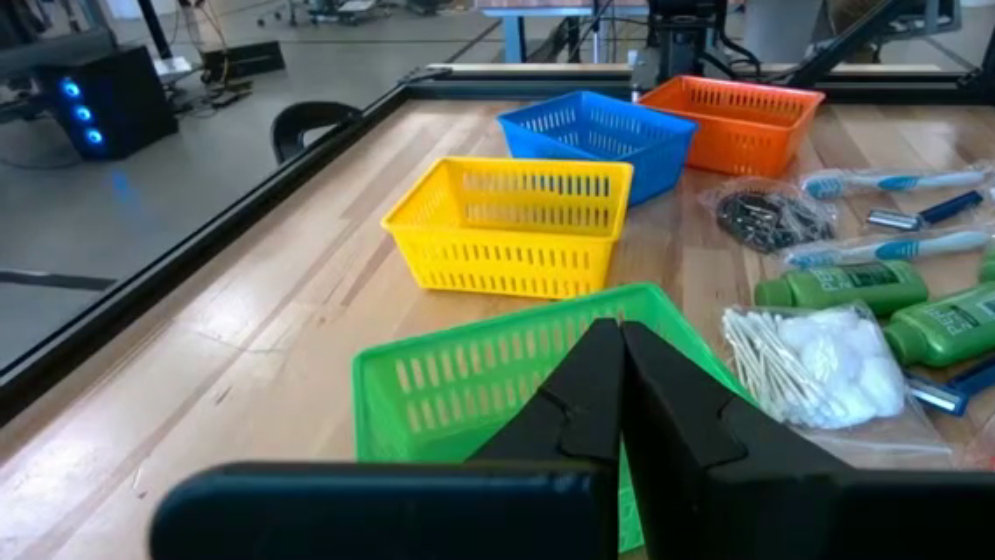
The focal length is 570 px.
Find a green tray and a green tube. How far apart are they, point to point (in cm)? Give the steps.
Green tray: pixel (446, 383), depth: about 28.3 cm
Green tube: pixel (941, 332), depth: about 30.8 cm
Difference across the image: about 26.5 cm
Depth difference = 30.8 - 28.3 = 2.5 cm
Distance = sqrt(difference across the image^2 + depth difference^2) = sqrt(26.5^2 + 2.5^2) = 26.6 cm
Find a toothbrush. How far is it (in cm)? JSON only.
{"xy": [899, 250], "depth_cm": 40.4}
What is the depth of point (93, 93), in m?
2.99
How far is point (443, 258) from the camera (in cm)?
37.3
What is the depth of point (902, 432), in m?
0.28
